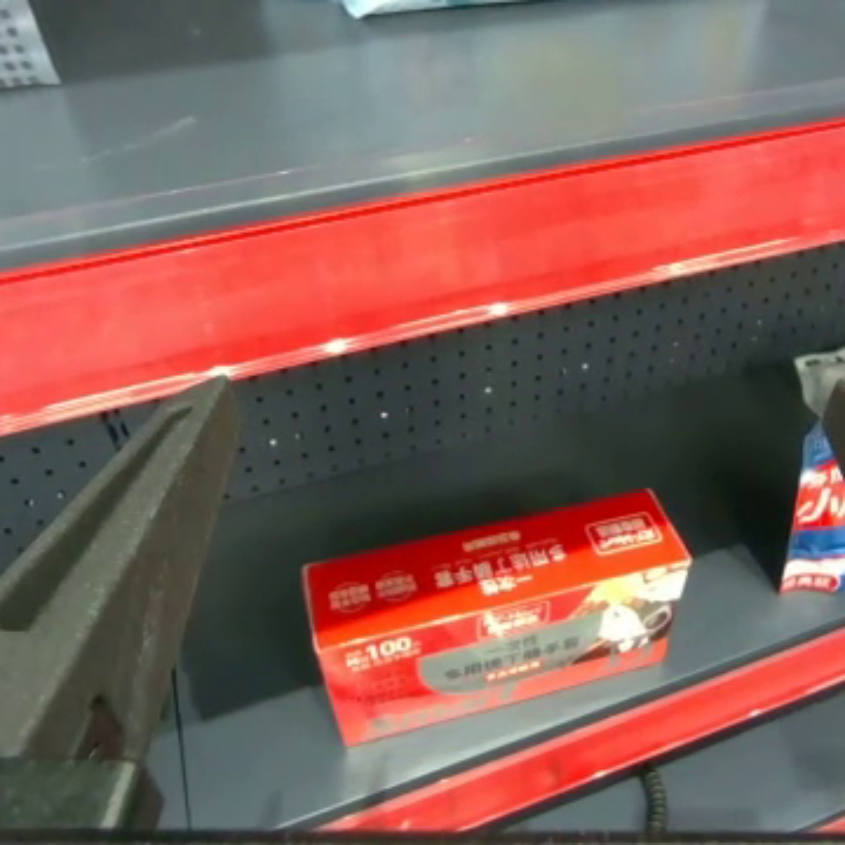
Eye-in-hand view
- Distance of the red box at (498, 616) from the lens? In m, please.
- Estimated at 0.46 m.
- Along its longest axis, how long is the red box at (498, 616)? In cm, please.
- I'd put the red box at (498, 616) at 24 cm.
